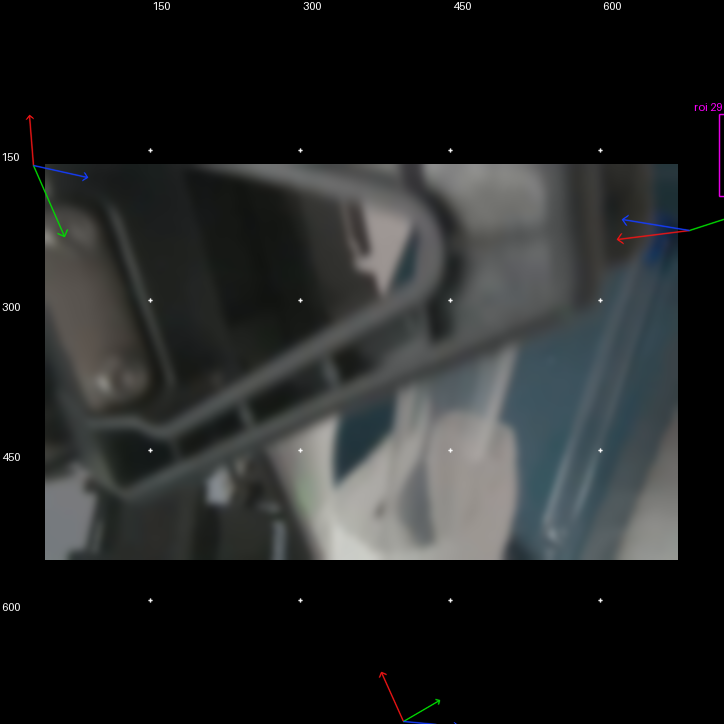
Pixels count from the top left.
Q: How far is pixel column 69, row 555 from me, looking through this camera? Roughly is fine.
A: 30 cm
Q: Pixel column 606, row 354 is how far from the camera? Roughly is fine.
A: 23 cm
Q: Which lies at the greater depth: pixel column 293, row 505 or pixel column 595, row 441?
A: pixel column 293, row 505
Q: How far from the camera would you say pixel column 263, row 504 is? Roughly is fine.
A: 42 cm
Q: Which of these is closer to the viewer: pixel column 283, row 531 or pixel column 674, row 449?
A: pixel column 674, row 449
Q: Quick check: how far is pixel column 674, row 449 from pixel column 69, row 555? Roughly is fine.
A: 33 cm
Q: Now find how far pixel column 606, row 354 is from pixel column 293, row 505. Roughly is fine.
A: 27 cm
